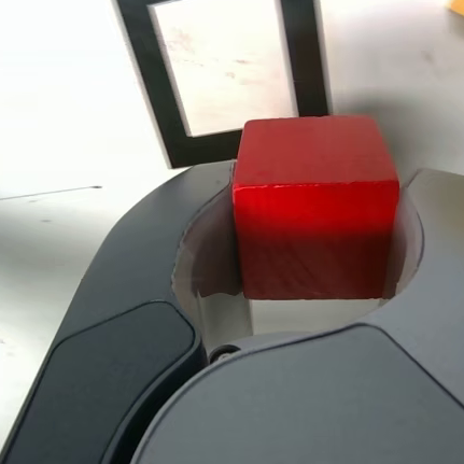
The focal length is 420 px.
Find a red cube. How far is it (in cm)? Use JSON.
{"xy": [317, 186], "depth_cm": 9.7}
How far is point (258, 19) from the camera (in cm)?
20.3
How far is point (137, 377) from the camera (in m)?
0.06
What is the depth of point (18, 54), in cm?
22.9
